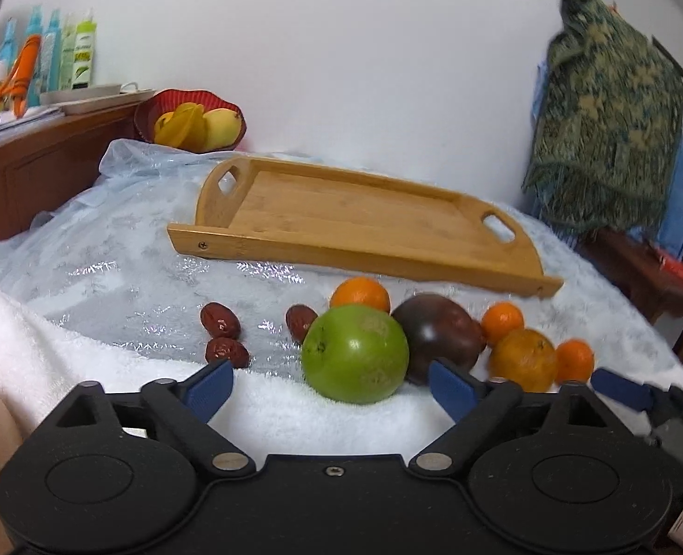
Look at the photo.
What distance separates the green apple at (354, 352) from the camera in mm?
Around 171 millimetres.

Roughly how far is point (329, 96) from the green apple at (354, 352) in the actual scene in mm?
Around 696 millimetres.

Guess how far point (329, 96) is from the lens. [mm]
Around 706 millimetres.

Camera-to-point (67, 184) range in mm?
Around 373 millimetres.

